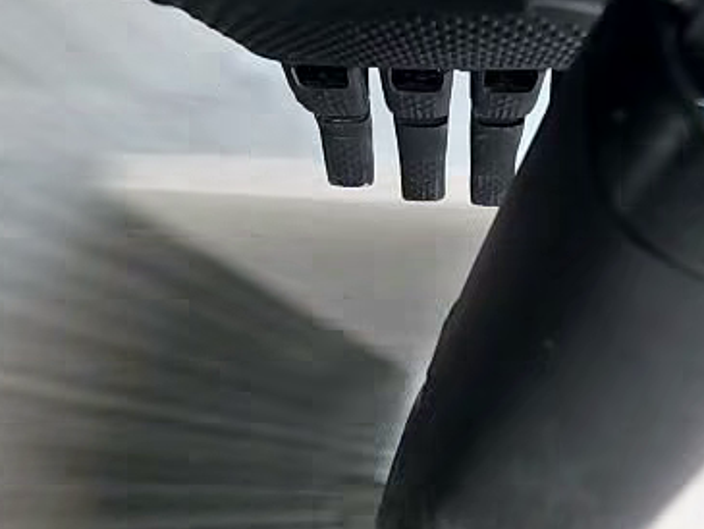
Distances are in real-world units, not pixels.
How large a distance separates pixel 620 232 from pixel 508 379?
0.95 inches

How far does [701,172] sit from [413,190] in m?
0.13

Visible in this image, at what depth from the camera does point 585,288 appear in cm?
4.9

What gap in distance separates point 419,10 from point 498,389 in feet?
0.14

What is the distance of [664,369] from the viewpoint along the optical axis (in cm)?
4.8

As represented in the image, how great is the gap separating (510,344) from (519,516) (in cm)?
2.6

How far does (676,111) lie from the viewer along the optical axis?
0.04m

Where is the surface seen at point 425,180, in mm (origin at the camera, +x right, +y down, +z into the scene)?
(21, -24, 162)

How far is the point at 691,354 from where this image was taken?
0.05m

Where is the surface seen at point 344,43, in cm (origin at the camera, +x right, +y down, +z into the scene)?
(-0.1, -2.9, 7.4)

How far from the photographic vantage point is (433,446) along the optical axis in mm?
79

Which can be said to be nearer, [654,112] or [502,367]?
[654,112]

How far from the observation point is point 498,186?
15.6cm

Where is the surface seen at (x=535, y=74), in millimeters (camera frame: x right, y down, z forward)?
(38, -40, 112)

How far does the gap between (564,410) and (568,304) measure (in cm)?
1.3

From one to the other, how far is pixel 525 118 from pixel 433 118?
0.02 meters

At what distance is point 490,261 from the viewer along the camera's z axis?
0.07 metres

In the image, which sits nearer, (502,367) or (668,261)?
(668,261)

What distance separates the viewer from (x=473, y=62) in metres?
0.07

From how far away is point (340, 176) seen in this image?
0.574 feet
